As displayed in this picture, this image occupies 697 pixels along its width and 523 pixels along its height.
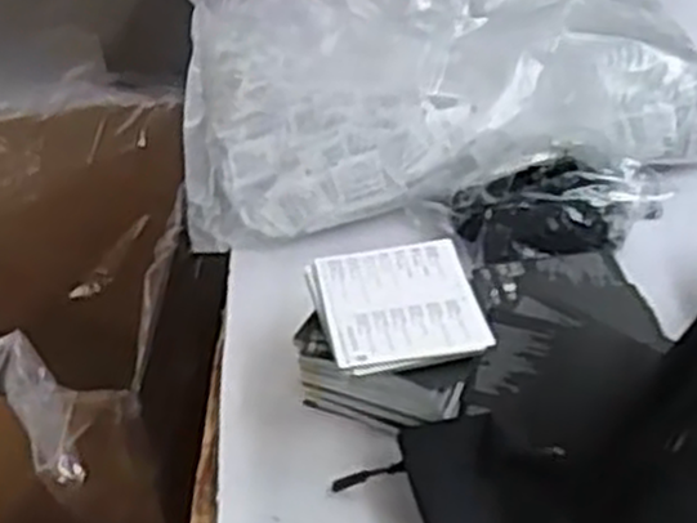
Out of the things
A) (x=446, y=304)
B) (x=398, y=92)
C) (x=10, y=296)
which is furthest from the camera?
(x=10, y=296)

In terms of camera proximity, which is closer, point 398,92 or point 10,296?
point 398,92

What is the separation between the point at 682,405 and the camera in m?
0.578

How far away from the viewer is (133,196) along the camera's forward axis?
1.302 m

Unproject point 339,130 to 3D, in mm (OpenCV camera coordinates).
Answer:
(-7, -105, 823)

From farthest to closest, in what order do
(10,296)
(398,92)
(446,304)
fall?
1. (10,296)
2. (398,92)
3. (446,304)

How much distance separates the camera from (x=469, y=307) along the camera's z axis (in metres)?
0.668

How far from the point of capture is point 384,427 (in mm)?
681

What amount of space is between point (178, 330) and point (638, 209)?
521 millimetres

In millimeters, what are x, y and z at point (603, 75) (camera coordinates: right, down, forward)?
(214, -157, 874)

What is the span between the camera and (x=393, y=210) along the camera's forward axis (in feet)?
2.699

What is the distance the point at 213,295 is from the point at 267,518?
48.5cm

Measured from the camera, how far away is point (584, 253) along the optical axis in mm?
761

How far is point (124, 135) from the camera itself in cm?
126.7

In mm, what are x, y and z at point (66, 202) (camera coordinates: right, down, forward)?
(-362, -75, 1297)

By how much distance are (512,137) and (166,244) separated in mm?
417

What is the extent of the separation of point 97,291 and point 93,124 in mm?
230

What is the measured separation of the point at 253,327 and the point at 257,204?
111 millimetres

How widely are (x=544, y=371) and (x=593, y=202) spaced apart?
0.529 ft

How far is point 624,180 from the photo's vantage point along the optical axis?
787 millimetres

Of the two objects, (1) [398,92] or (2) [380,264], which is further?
(1) [398,92]

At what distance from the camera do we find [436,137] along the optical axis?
0.811m

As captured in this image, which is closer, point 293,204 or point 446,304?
point 446,304
